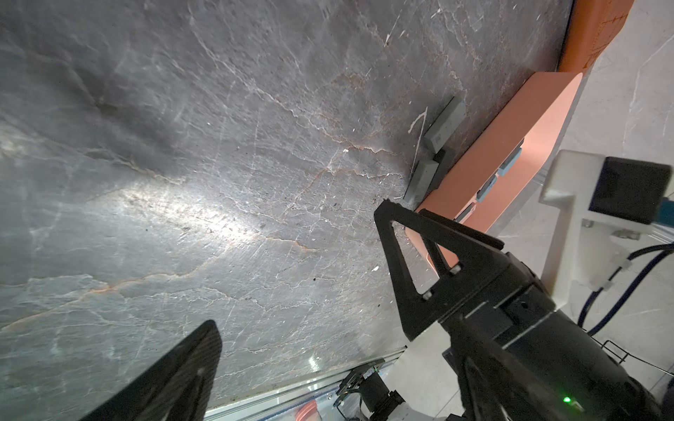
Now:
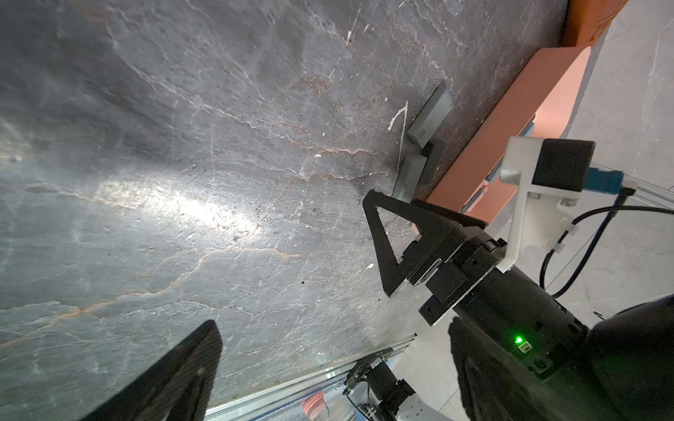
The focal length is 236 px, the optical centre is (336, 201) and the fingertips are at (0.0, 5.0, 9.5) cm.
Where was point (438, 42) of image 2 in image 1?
[459, 55]
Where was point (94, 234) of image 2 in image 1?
[138, 207]
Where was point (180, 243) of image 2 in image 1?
[213, 225]
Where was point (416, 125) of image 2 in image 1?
[433, 131]
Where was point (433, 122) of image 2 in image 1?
[448, 130]
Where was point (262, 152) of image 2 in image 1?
[299, 141]
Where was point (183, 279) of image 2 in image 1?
[208, 264]
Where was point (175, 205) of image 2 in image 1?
[215, 185]
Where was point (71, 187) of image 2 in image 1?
[126, 156]
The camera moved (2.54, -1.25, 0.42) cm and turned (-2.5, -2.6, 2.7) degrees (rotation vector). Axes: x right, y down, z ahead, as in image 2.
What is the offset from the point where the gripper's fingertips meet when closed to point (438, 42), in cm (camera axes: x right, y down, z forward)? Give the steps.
In image 1: (459, 55)
Lens distortion: small
With the camera's turn undone = (459, 55) rotated by (2.5, 2.6, -2.7) degrees = (469, 30)
Shift in x = 469 − 438 = 31 px
Pixels from centre = 469 − 336 = 133 px
Depth = (focal length × move right − pixels from centre × move ahead) ÷ shift = (236 × 2.54 − 133 × 0.42) ÷ 31 = (599.44 − 55.86) ÷ 31 = 543.58 ÷ 31 = 17.5 cm
Right of the camera ≈ 7.6 cm
Down from the camera ≈ -11.0 cm
Offset = (right, down, depth) − fingertips = (7.6, -11.0, 17.5) − (0.0, 5.0, 9.5) = (7.6, -16.0, 8.0) cm
Would closing now pinch that exact spot? no
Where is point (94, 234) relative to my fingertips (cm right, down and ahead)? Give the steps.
In image 1: (138, 207)
Lens distortion: small
With the camera's turn undone = (138, 207) rotated by (2.5, 2.6, -2.7) degrees = (156, 205)
Shift in x = 156 − 94 = 62 px
Pixels from centre = 156 − 336 = -180 px
Depth = (focal length × move right − pixels from centre × move ahead) ÷ shift = (236 × 2.54 − (-180) × 0.42) ÷ 62 = (599.44 − (-75.6)) ÷ 62 = 675.04 ÷ 62 = 10.9 cm
Right of the camera = (x − centre x) × depth ÷ focal length = (94 − 336) × 10.9 ÷ 236 = -11.2 cm
Down from the camera = (y − centre y) × depth ÷ focal length = (234 − 201) × 10.9 ÷ 236 = 1.5 cm
Offset = (right, down, depth) − fingertips = (-11.2, 1.5, 10.9) − (0.0, 5.0, 9.5) = (-11.2, -3.5, 1.4) cm
Would closing now pinch that exact spot? no
